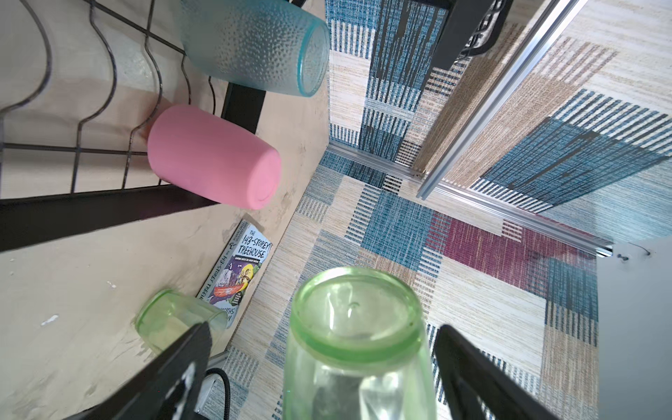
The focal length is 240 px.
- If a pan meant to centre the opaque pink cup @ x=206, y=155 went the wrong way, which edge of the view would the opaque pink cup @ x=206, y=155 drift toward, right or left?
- left
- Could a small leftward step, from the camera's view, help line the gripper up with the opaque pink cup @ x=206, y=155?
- yes
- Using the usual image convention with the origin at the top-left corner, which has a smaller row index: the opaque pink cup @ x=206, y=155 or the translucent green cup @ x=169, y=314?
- the opaque pink cup
